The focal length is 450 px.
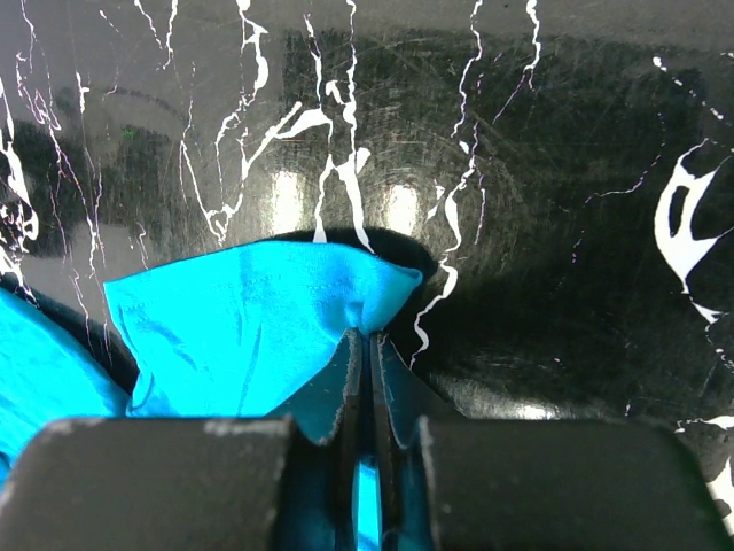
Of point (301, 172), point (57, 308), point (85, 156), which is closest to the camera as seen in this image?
point (301, 172)

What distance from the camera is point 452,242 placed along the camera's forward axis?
0.425 ft

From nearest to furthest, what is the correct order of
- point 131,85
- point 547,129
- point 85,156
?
1. point 547,129
2. point 131,85
3. point 85,156

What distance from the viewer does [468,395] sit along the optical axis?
142 millimetres

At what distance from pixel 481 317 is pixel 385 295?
0.030 metres

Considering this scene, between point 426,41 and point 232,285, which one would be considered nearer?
point 426,41

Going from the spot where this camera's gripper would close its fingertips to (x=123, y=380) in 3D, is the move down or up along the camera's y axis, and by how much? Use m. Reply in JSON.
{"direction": "down", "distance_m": 0.036}

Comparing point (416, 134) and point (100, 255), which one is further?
point (100, 255)

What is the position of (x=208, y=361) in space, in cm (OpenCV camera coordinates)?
(-7.3, 3.6, 20.1)

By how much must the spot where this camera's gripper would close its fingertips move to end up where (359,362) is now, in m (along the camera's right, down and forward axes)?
(-0.001, 0.001, -0.036)

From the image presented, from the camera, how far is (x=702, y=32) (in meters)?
0.090

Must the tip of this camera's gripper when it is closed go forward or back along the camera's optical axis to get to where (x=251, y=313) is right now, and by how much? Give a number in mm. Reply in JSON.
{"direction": "forward", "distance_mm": 28}

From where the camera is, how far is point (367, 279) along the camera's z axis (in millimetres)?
144

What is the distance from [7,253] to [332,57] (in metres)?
0.257

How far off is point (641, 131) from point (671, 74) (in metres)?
0.012

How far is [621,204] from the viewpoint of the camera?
0.348 feet

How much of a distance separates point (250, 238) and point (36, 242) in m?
0.165

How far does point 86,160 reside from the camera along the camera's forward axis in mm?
204

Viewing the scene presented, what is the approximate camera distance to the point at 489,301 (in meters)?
0.129

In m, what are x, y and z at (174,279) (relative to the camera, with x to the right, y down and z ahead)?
(-0.085, 0.000, 0.193)

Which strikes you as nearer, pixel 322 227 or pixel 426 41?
pixel 426 41

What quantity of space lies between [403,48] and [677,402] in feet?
0.381

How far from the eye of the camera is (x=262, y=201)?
0.524ft

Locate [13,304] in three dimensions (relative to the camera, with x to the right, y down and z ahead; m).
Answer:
(-0.217, 0.015, 0.269)

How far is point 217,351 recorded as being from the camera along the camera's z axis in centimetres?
19.6

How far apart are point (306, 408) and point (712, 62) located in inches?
4.19

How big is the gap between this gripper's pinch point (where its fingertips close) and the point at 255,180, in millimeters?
68
